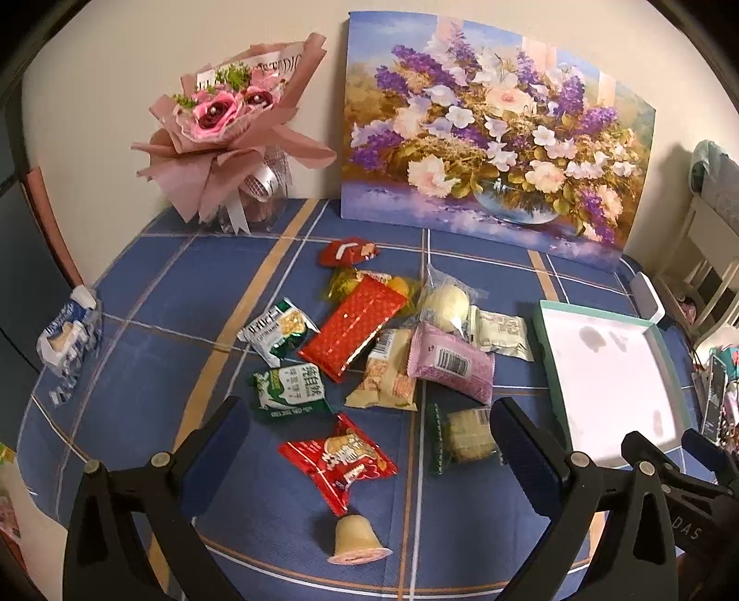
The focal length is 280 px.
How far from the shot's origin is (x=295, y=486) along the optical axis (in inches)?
8.42

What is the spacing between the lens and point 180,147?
256mm

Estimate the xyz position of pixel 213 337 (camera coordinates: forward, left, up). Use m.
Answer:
(0.317, 0.194, -0.026)

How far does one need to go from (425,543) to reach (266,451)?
0.167 meters

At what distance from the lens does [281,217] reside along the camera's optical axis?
506 millimetres

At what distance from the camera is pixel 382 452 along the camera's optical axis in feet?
0.768

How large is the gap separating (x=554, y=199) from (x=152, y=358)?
2.221 ft

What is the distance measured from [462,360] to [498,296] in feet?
0.573

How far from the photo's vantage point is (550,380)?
0.273 m

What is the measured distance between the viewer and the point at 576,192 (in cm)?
37.4

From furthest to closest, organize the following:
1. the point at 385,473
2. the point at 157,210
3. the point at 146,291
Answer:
1. the point at 157,210
2. the point at 146,291
3. the point at 385,473

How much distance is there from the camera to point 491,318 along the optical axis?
326mm

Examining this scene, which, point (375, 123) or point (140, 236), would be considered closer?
point (375, 123)

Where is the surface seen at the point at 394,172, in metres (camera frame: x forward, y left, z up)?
(0.431, -0.044, 0.243)

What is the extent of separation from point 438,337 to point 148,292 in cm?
45.0

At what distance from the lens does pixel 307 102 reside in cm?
40.7

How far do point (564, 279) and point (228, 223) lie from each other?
24.60 inches

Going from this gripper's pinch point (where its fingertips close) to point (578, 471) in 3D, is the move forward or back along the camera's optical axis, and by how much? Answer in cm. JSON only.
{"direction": "back", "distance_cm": 7.6}

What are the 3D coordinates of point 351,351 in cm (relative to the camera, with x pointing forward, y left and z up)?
(29.1, 1.7, -3.5)

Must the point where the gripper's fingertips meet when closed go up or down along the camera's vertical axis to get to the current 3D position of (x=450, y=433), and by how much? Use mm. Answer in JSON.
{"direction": "down", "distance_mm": 70}

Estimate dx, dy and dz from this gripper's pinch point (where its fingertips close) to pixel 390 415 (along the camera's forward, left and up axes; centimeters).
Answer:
(13.4, -2.2, -6.2)

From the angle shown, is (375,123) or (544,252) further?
(544,252)

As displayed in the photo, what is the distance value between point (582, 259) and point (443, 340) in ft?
1.420

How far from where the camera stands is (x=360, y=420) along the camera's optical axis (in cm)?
26.0

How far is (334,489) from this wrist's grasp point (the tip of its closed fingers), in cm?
10.9

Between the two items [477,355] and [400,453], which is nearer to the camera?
[400,453]

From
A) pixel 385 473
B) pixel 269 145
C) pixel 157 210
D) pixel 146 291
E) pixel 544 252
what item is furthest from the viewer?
pixel 157 210
